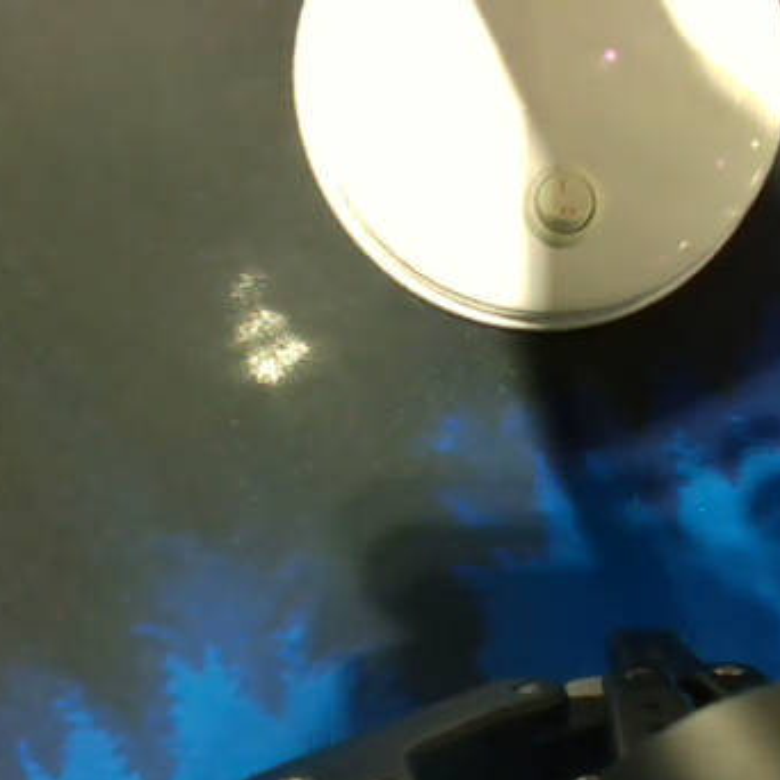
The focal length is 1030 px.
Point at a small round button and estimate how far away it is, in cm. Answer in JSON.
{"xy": [562, 195], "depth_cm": 28.2}
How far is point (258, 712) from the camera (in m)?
0.301
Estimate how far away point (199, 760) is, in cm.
29.9
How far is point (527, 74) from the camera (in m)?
0.283
